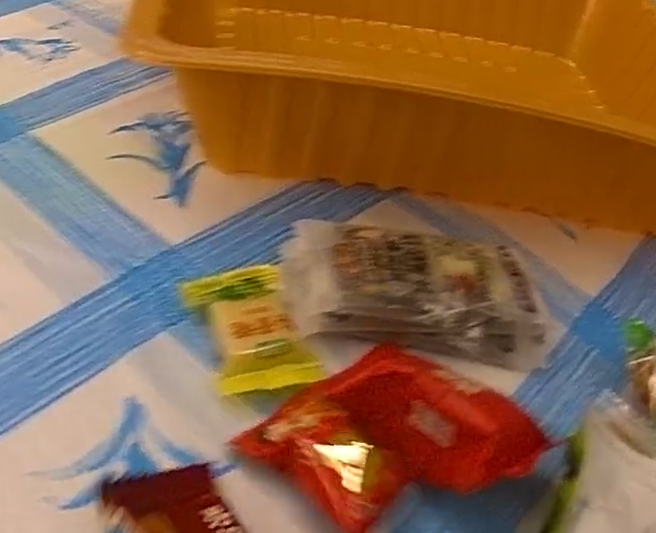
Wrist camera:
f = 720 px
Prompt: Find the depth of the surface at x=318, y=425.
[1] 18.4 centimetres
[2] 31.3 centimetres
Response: [1] 18.4 centimetres

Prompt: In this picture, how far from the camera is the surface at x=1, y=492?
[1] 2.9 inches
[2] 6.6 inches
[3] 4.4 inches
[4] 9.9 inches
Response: [2] 6.6 inches

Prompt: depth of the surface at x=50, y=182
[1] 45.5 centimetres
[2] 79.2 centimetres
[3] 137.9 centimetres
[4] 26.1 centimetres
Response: [4] 26.1 centimetres

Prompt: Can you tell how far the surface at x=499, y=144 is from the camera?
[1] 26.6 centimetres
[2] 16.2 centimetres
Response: [1] 26.6 centimetres

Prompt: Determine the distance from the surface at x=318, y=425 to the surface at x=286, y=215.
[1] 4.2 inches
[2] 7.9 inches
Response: [1] 4.2 inches

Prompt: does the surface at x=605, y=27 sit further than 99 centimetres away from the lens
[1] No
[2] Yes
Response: [1] No

